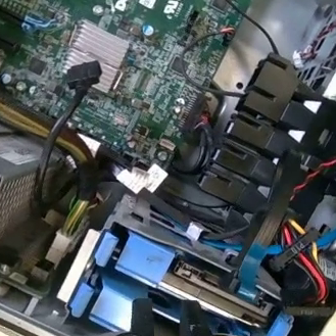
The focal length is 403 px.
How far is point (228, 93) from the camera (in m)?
0.305
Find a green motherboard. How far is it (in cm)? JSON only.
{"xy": [45, 12], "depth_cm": 32.9}
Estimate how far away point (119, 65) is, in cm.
32.7
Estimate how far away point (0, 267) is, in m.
0.238
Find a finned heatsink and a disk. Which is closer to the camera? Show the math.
Finned heatsink: at (93, 48), depth ≈ 32.4 cm
Disk: at (213, 291), depth ≈ 22.5 cm
Depths: 22.5 < 32.4
Closer: disk
